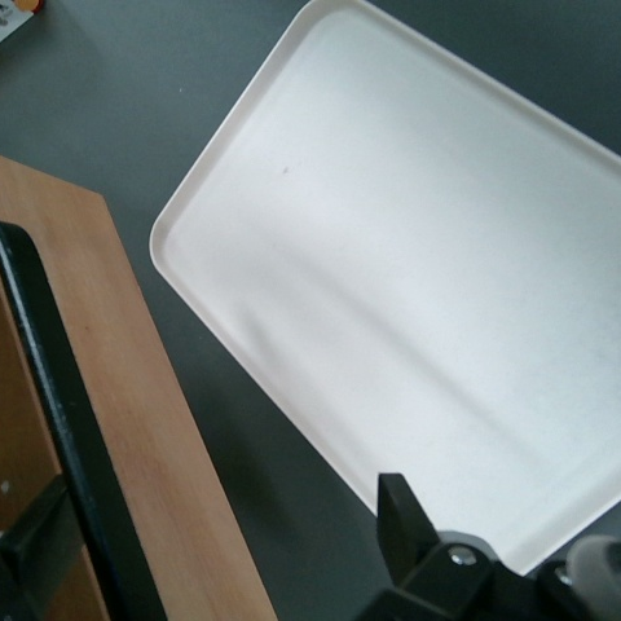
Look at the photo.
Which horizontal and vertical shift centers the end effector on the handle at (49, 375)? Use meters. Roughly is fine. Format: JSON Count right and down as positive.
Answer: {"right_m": -0.05, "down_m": -0.04}
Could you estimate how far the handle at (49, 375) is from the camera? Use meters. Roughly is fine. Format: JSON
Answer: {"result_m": 0.13}
